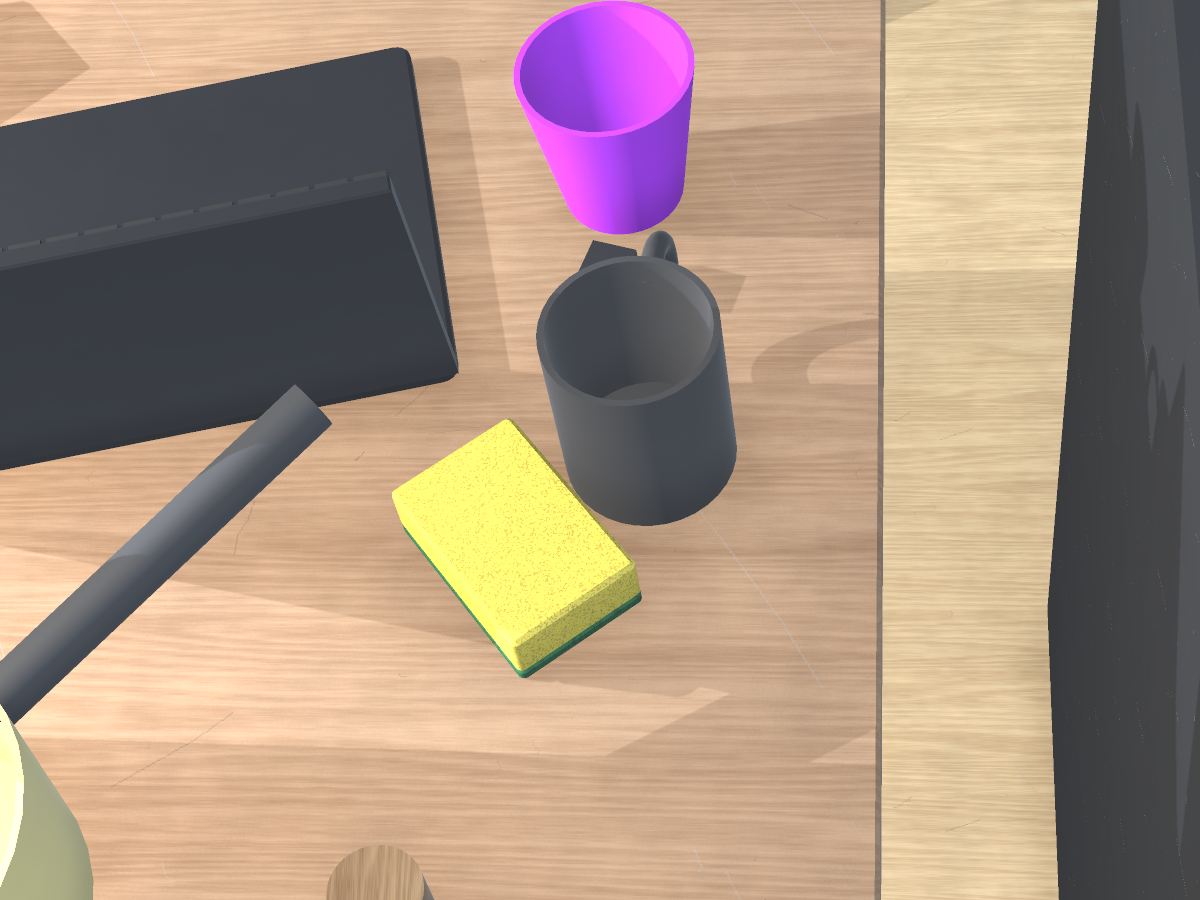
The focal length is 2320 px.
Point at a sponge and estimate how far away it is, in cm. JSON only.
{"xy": [517, 547], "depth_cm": 97.4}
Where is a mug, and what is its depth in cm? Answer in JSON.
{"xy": [637, 355], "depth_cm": 102.8}
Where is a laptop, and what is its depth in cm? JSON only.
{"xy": [222, 273], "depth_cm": 91.9}
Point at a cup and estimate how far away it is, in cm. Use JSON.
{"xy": [610, 91], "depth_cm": 110.3}
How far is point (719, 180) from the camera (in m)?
1.110
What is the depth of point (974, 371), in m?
2.105
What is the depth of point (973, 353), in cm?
211.6
